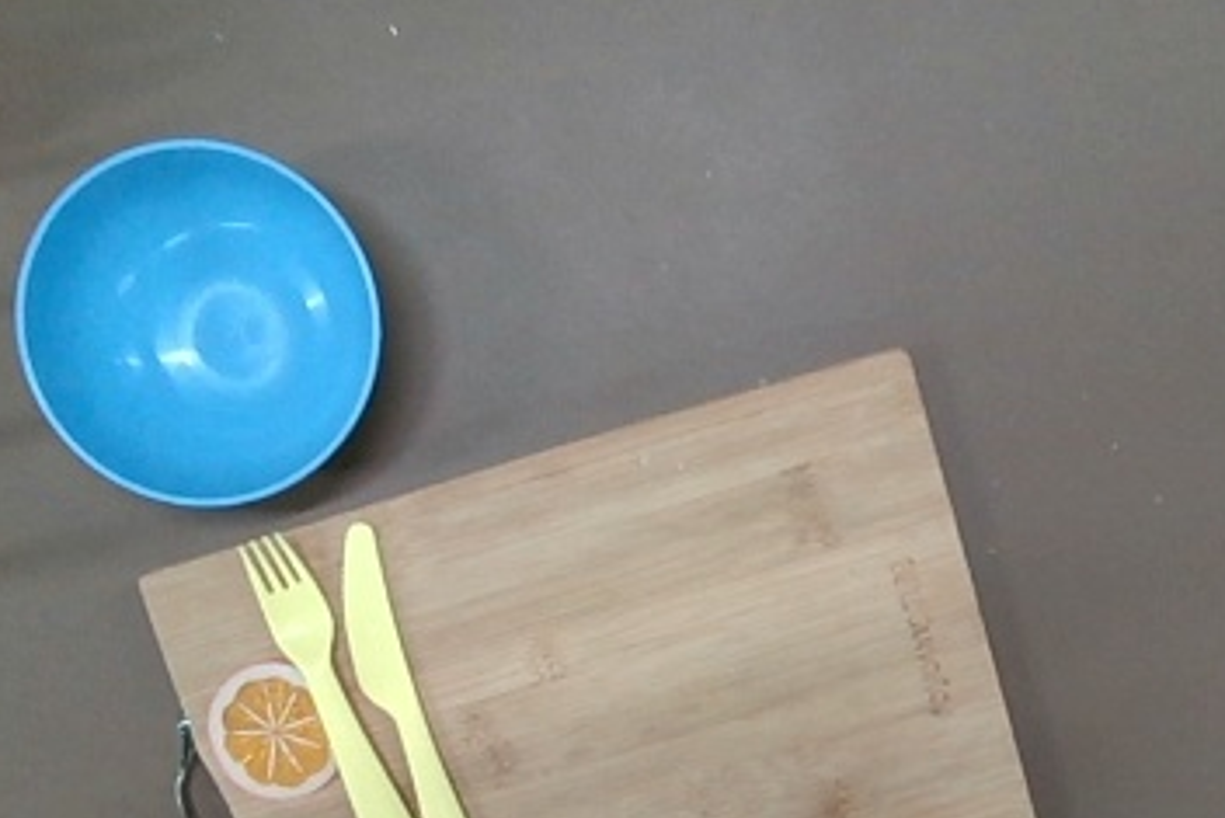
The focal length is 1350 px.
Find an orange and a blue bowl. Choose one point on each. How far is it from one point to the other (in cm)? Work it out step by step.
Orange: pixel (269, 739), depth ≈ 55.6 cm
Blue bowl: pixel (200, 315), depth ≈ 53.6 cm
Gap across the image ≈ 17.3 cm
Depth gap = 55.6 − 53.6 = 2.0 cm
Total distance = √(gap across the image² + depth gap²) = √(17.3² + 2.0²) = 17.4 cm
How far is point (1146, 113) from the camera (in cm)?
55.3
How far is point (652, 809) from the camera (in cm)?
57.0
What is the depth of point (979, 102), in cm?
55.1
